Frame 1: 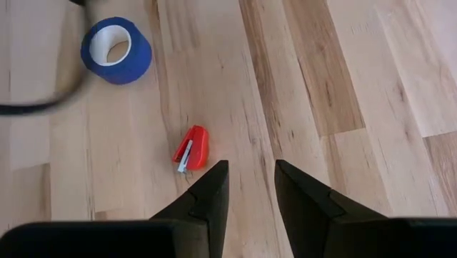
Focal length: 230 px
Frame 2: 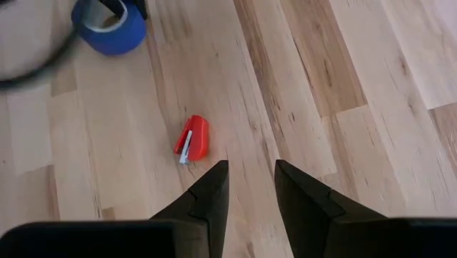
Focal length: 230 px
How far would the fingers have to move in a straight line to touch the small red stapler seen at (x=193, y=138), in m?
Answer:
~0.105 metres
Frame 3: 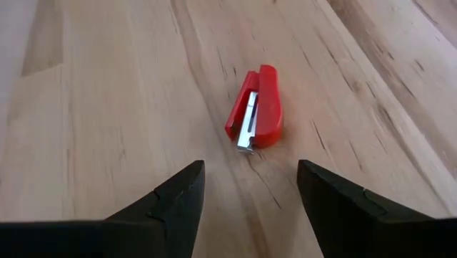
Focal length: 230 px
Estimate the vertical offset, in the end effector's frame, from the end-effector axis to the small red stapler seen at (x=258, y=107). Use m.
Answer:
Up 0.026 metres
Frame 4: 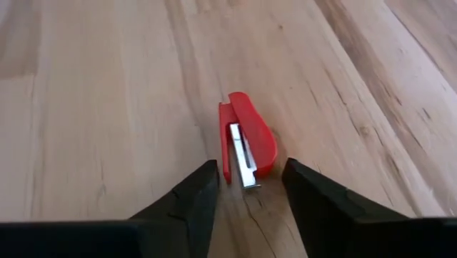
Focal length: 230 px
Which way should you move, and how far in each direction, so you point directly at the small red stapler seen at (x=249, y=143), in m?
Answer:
Left 0.004 metres, up 0.018 metres
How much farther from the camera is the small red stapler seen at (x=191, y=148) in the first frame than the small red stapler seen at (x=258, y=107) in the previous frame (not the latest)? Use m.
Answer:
0.094 metres
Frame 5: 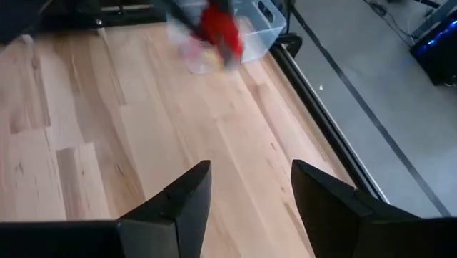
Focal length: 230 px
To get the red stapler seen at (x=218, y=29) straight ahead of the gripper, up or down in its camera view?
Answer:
Up
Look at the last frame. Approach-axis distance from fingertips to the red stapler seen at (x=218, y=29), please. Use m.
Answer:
~0.063 metres
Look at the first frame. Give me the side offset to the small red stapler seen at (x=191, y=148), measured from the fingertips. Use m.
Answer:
Left 0.047 metres
